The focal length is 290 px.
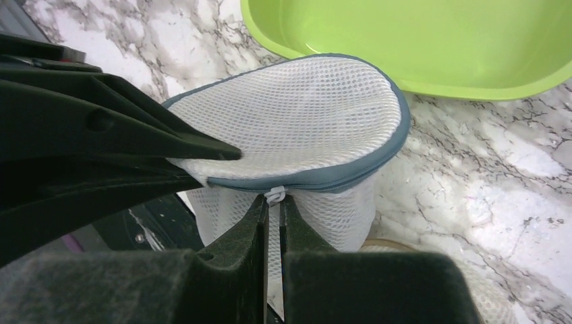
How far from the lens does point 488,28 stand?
0.893ft

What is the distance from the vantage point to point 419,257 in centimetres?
3.4

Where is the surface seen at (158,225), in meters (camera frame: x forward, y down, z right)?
(0.374, 0.078, -0.166)

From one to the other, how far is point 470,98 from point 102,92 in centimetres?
22.7

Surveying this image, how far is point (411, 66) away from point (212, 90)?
20.6 centimetres

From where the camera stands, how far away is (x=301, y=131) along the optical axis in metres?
0.18

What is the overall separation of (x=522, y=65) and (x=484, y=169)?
0.314 feet

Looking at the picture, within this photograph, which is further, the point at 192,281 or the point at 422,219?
the point at 422,219

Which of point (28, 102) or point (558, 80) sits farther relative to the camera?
point (558, 80)

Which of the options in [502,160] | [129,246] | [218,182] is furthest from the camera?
[129,246]

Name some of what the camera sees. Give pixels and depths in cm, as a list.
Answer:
- laundry bag (297, 115): 18.9 cm
- green tub (418, 34): 29.1 cm

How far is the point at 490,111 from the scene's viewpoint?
0.891ft

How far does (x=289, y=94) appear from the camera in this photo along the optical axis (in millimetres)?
197

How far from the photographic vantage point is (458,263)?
270mm

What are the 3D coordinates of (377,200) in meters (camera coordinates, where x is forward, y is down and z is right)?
(0.297, 0.037, 0.091)

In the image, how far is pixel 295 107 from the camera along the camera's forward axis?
0.19 metres

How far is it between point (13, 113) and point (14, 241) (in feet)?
0.13

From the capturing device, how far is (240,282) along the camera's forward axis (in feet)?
0.17
